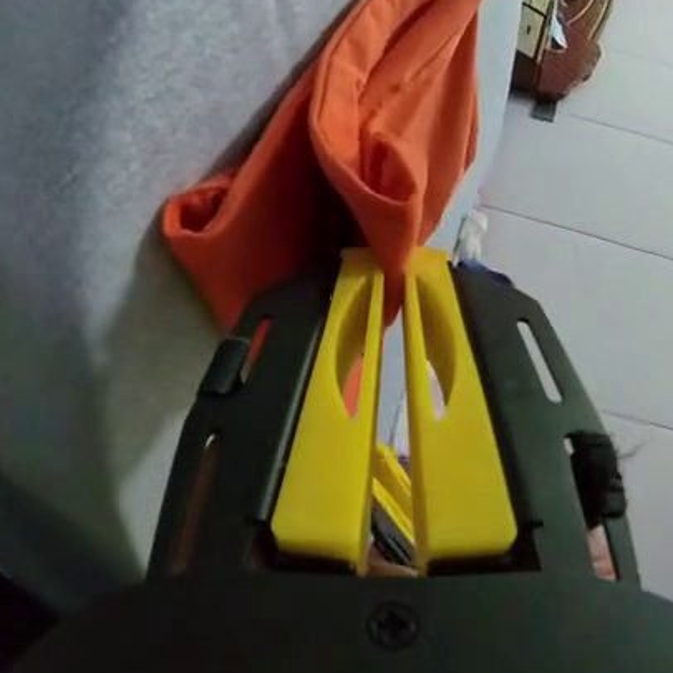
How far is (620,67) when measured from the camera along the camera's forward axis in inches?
74.84

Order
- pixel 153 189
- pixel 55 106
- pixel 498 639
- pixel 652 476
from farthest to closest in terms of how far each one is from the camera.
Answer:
1. pixel 652 476
2. pixel 153 189
3. pixel 55 106
4. pixel 498 639

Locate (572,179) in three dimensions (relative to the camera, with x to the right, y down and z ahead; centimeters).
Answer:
(102.9, -66.7, 178.3)

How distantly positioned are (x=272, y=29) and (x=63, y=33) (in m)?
0.10

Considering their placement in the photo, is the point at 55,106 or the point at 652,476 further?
the point at 652,476

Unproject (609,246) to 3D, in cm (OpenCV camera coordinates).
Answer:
(109.8, -34.0, 164.8)

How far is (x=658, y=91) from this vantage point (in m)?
1.79

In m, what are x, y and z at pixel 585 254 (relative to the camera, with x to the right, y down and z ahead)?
(0.992, -0.307, 1.664)

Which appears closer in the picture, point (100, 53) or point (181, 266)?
point (100, 53)

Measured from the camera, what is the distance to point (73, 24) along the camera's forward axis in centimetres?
10.3

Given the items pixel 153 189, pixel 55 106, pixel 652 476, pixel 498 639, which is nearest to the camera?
pixel 498 639

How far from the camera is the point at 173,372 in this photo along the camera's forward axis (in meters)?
0.22

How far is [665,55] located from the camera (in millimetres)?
1846

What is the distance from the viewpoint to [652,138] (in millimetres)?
1734

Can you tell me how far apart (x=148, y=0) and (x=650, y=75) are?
2.73 meters

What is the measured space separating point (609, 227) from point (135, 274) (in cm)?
196.1

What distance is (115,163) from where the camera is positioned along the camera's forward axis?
135 millimetres

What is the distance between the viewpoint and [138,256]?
0.542 ft

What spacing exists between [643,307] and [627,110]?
1.07m

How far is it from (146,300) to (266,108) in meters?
0.10

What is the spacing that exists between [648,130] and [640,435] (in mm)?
1446

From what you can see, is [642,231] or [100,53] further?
[642,231]

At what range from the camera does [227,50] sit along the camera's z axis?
159 millimetres
